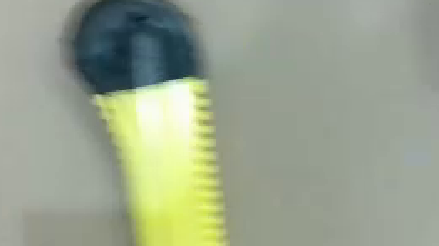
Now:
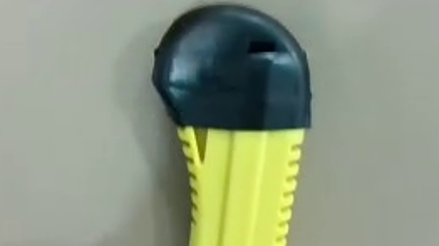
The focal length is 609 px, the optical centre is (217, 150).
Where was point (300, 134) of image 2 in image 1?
[199, 83]
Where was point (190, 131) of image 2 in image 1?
[107, 99]
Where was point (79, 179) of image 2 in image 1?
[39, 161]
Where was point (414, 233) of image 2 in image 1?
[335, 155]
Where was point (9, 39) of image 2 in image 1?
out of view
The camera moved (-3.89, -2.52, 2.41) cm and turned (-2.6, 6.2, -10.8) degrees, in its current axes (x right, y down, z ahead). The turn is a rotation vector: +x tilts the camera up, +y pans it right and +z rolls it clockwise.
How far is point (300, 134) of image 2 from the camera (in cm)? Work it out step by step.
Match in image 1: (199, 83)
Lens distortion: small
Corrected for the turn = (199, 83) rotated by (2.6, -6.2, 10.8) degrees = (148, 46)
Shift in x = 148 - 300 = -152 px
Pixels from centre = 148 - 217 = -69 px
Depth = (focal length × move right - pixels from centre × move ahead) / shift = (609 × (-3.89) - (-69) × 2.41) / (-152) = (-2369.01 - (-166.29)) / (-152) = -2202.72 / (-152) = 14.5 cm
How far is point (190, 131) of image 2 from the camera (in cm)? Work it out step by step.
Match in image 1: (107, 99)
Lens distortion: small
Corrected for the turn = (107, 99) rotated by (2.6, -6.2, 10.8) degrees = (52, 43)
Shift in x = 52 - 190 = -138 px
Pixels from centre = 52 - 217 = -165 px
Depth = (focal length × move right - pixels from centre × move ahead) / shift = (609 × (-3.89) - (-165) × 2.41) / (-138) = (-2369.01 - (-397.65)) / (-138) = -1971.36 / (-138) = 14.3 cm
